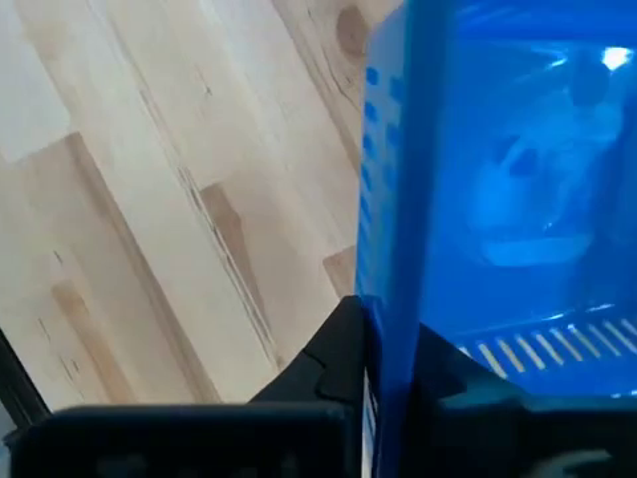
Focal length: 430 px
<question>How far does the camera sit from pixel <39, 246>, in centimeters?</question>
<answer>about 23.8 cm</answer>
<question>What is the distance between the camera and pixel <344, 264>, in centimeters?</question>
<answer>about 23.8 cm</answer>
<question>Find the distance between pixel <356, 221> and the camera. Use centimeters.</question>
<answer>about 23.5 cm</answer>
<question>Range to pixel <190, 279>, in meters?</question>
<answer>about 0.240 m</answer>
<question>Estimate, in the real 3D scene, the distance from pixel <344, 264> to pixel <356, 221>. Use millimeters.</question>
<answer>about 25 mm</answer>
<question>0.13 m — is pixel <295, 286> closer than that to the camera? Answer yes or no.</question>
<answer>no</answer>
